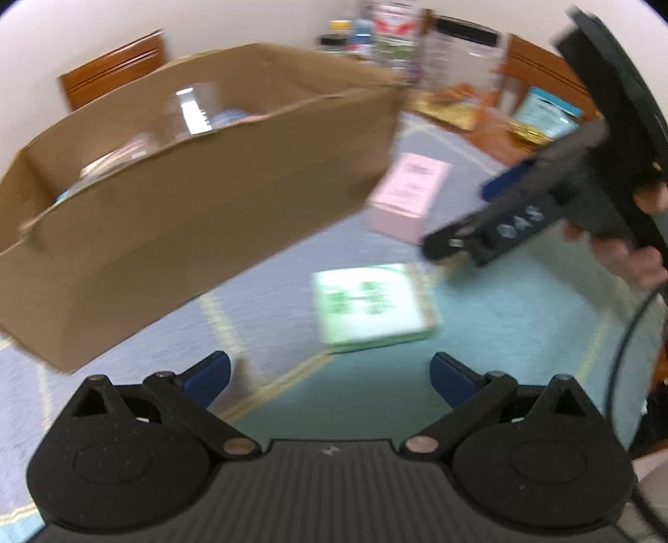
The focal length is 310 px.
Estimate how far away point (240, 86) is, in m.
0.300
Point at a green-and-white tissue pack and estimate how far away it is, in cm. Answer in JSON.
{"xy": [372, 303], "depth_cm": 17.0}
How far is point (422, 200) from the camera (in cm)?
21.0
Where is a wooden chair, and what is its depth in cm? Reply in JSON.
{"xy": [113, 67], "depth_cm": 64.8}
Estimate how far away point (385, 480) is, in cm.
4.9
